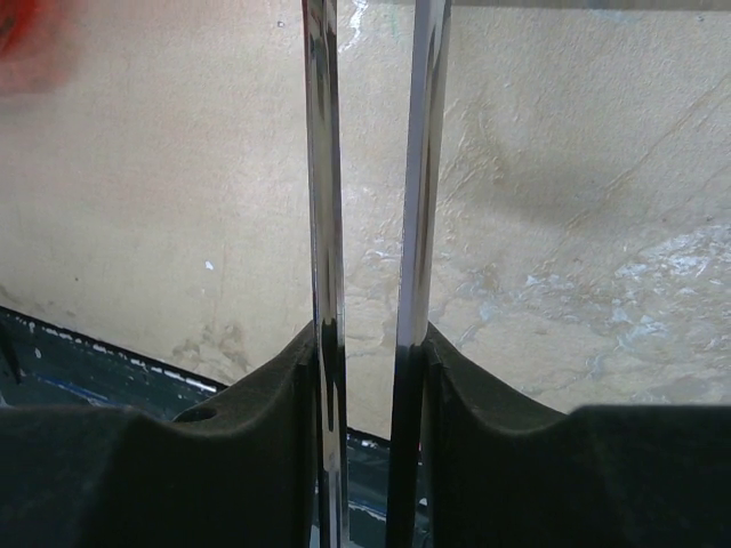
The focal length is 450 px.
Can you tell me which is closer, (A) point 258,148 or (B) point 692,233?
(B) point 692,233

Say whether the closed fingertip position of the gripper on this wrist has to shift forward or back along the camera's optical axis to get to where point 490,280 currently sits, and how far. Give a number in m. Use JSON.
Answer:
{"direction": "forward", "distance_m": 0.054}

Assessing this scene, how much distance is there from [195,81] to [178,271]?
11.6 centimetres

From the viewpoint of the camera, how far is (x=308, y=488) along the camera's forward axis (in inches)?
4.10

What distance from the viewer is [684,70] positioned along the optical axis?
0.143 metres

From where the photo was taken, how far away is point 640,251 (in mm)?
174

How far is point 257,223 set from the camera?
0.770 ft

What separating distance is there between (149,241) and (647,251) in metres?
0.263

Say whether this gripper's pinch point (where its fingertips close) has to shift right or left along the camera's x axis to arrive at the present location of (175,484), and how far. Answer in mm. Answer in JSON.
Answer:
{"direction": "left", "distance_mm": 18}

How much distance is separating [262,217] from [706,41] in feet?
0.627

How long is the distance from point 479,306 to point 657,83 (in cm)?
11.0

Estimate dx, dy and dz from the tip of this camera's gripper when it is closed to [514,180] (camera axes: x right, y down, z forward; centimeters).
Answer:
(5.8, -5.5, 2.9)

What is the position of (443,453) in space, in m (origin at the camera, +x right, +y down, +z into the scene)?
(0.014, 0.033, 0.086)

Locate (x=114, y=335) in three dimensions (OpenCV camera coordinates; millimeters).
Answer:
(-195, 42, 336)

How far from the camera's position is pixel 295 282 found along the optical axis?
0.245 metres

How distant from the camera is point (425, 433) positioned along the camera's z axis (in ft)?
0.379

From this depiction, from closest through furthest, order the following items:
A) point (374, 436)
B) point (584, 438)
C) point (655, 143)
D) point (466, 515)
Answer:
point (584, 438), point (466, 515), point (655, 143), point (374, 436)

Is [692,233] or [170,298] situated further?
[170,298]

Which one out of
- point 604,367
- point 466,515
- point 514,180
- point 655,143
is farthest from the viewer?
point 604,367

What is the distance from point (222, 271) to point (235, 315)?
31 millimetres

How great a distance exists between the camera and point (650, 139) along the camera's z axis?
0.509ft

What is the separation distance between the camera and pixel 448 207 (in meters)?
0.194

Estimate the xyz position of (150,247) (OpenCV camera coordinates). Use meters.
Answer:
(-0.137, -0.020, 0.274)

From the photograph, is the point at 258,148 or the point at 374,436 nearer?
the point at 258,148

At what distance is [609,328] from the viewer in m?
0.194

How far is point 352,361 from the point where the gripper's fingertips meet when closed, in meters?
0.114

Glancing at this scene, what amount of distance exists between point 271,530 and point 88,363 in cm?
36.2
